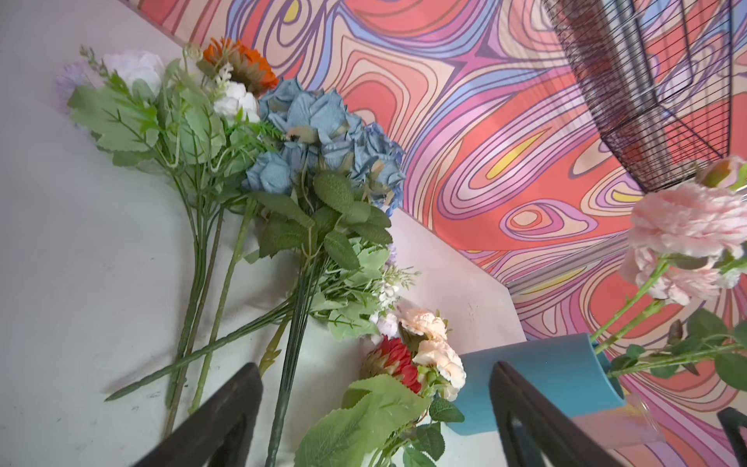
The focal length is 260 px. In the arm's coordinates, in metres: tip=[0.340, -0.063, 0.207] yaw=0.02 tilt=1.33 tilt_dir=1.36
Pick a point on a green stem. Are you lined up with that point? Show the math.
Green stem: pixel (662, 266)
Going straight down, the gripper lands at: (194, 446)
Gap right in the picture ≈ 0.284 m
Gap up in the picture ≈ 0.126 m
Picture right, in the arm's axes = (cos(yaw), sin(yaw)) = (cos(0.02), sin(0.02)) = (1.000, 0.020)
Picture up, in the arm's axes = (-sin(yaw), cos(yaw)) = (-0.020, 1.000)
Move = gap right × picture right + gap up × picture up = 0.284 × (1.000, 0.020) + 0.126 × (-0.020, 1.000) = (0.281, 0.132) m
New position = tip + move = (0.340, -0.063) + (0.281, 0.132) = (0.621, 0.069) m
Length of the move = √(0.281² + 0.132²) = 0.310 m
Lined up (within 0.02 m)? 0.310 ≥ 0.02, so no
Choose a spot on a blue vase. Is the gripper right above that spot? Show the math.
Blue vase: pixel (558, 364)
Going straight down, the gripper lands at: (194, 446)
Gap right in the picture ≈ 0.298 m
Gap up in the picture ≈ 0.075 m
Picture right, in the arm's axes = (cos(yaw), sin(yaw)) = (cos(0.02), sin(0.02)) = (1.000, 0.020)
Picture up, in the arm's axes = (-sin(yaw), cos(yaw)) = (-0.020, 1.000)
Move = gap right × picture right + gap up × picture up = 0.298 × (1.000, 0.020) + 0.075 × (-0.020, 1.000) = (0.296, 0.081) m
New position = tip + move = (0.340, -0.063) + (0.296, 0.081) = (0.636, 0.018) m
Length of the move = √(0.296² + 0.081²) = 0.307 m
Lined up (within 0.02 m)? 0.307 ≥ 0.02, so no
